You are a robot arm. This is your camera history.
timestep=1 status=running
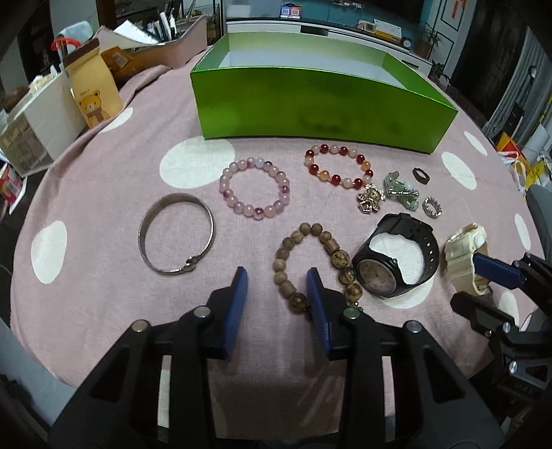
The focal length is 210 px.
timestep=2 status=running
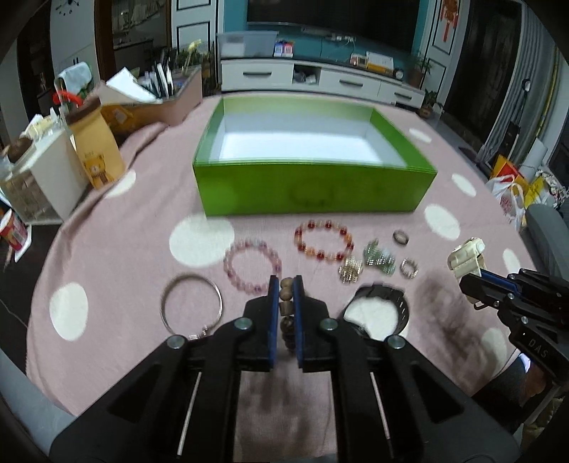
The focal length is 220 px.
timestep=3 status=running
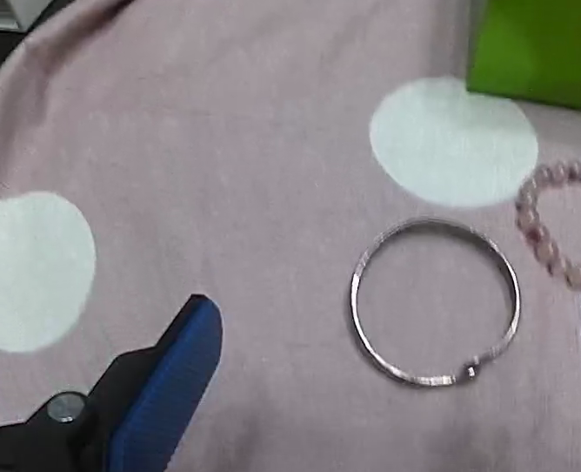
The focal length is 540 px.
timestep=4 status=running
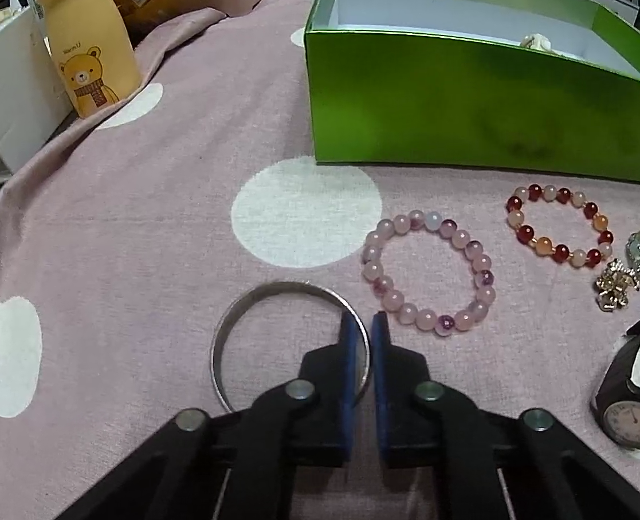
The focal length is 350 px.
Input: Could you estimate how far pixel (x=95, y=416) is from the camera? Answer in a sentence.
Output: Pixel (x=95, y=416) is at a depth of 0.116 meters.
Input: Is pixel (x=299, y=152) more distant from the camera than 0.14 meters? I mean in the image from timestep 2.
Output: yes
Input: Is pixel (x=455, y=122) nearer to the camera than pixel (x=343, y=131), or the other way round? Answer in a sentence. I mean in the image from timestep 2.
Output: Of pixel (x=343, y=131) and pixel (x=455, y=122), nearest the camera position is pixel (x=343, y=131).
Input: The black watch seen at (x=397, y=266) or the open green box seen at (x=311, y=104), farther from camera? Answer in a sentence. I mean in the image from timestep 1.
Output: Out of the black watch seen at (x=397, y=266) and the open green box seen at (x=311, y=104), the one further from the camera is the open green box.
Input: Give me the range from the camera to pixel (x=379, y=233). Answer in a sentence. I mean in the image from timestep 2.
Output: In camera coordinates, pixel (x=379, y=233) has a depth of 0.242 meters.
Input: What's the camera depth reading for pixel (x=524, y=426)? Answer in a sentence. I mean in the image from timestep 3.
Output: Looking through the camera, pixel (x=524, y=426) is about 0.157 meters away.
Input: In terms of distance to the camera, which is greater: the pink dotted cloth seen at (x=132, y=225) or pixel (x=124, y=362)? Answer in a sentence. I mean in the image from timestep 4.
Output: Of the pink dotted cloth seen at (x=132, y=225) and pixel (x=124, y=362), the more distant from the viewpoint is the pink dotted cloth seen at (x=132, y=225).
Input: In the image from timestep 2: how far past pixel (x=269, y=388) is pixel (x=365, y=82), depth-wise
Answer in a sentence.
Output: Pixel (x=365, y=82) is farther from the camera than pixel (x=269, y=388) by 1.463 meters.
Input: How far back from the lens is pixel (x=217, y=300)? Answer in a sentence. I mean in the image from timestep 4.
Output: Pixel (x=217, y=300) sits 0.143 meters from the camera.
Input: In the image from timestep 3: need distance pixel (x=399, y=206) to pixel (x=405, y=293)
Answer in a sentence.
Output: The real-world distance between pixel (x=399, y=206) and pixel (x=405, y=293) is approximately 0.036 meters.
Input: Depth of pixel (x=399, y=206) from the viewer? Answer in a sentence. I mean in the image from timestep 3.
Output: From where the picture was taken, pixel (x=399, y=206) is about 0.201 meters away.
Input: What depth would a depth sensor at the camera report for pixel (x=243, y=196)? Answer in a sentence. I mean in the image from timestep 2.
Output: Pixel (x=243, y=196) is at a depth of 0.218 meters.
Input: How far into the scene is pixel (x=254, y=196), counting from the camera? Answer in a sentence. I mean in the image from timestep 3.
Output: Seen from the camera, pixel (x=254, y=196) lies at a depth of 0.209 meters.
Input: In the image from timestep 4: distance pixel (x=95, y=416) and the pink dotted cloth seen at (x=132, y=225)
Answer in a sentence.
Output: Measured point to point, pixel (x=95, y=416) and the pink dotted cloth seen at (x=132, y=225) are 0.098 meters apart.
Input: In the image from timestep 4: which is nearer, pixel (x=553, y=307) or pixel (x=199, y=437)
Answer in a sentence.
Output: For pixel (x=553, y=307) versus pixel (x=199, y=437), closer to the camera is pixel (x=199, y=437).
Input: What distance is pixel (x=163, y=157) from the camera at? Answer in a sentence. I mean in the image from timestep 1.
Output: The image puts pixel (x=163, y=157) at a depth of 0.179 meters.
